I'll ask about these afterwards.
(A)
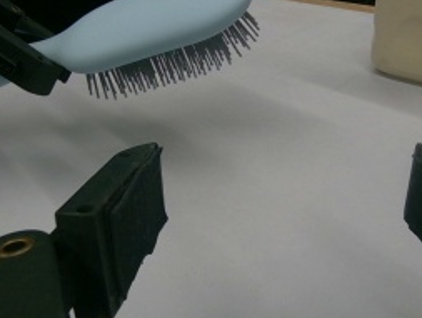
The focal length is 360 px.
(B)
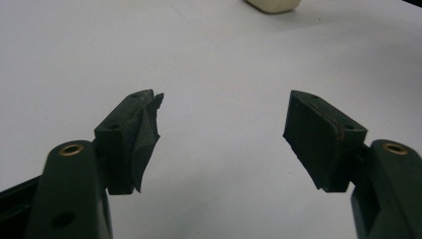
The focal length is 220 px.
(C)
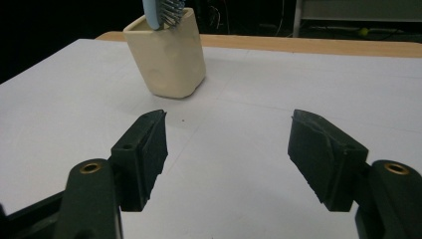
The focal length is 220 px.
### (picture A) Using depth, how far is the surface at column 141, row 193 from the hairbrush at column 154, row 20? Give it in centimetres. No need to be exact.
13 cm

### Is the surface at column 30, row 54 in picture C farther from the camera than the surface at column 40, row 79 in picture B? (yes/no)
yes

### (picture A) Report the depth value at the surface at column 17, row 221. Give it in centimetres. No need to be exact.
22 cm

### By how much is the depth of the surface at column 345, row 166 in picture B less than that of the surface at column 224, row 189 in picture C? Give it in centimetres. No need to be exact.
14 cm

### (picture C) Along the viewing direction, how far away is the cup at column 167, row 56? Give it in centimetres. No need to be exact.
27 cm

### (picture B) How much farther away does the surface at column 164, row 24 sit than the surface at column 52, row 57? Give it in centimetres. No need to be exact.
7 cm

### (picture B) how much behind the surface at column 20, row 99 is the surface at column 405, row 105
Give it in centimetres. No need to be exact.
6 cm

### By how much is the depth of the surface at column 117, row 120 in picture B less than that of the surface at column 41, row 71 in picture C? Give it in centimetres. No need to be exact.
42 cm

